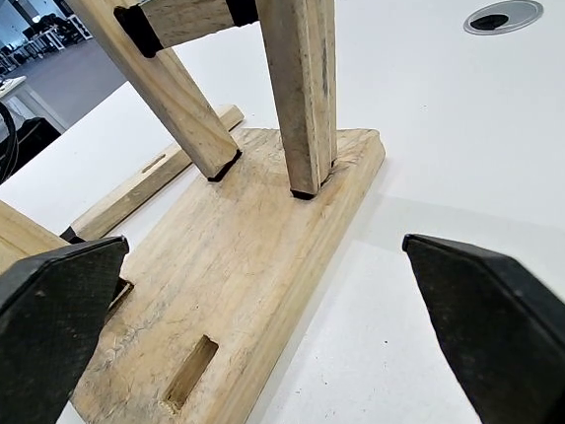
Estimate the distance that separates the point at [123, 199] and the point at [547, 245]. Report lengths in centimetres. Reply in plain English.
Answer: Straight-line distance, the point at [123, 199] to the point at [547, 245]: 33.1cm.
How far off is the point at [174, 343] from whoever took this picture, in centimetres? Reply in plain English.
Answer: The estimated depth of the point at [174, 343] from the camera is 15.3cm.
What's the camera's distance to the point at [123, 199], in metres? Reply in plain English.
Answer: The distance from the camera to the point at [123, 199] is 0.304m.
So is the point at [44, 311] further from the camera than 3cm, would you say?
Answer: Yes.
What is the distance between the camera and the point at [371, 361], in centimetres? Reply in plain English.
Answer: From the lens, the point at [371, 361] is about 14.2cm away.
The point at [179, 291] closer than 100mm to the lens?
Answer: No.
